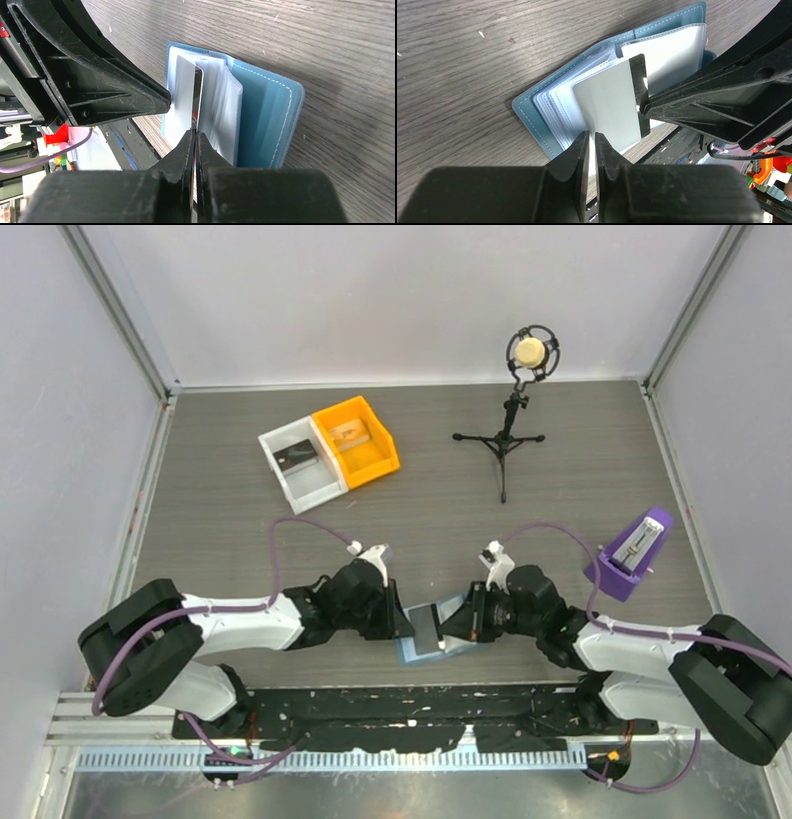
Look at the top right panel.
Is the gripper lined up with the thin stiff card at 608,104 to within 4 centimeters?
Yes
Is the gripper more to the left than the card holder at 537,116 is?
No
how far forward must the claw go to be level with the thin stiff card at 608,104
Something like 2 centimeters.
